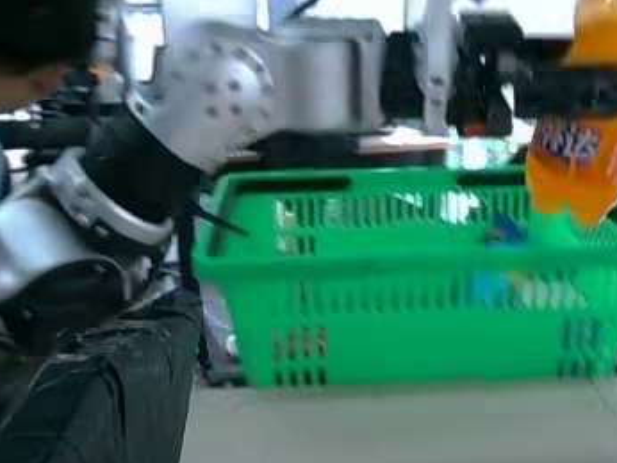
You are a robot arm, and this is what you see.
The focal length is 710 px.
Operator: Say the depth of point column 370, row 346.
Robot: Around 0.592 metres
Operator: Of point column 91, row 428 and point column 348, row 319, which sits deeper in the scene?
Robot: Point column 348, row 319
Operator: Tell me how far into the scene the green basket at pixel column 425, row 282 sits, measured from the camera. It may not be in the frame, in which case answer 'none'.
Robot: Around 0.575 metres
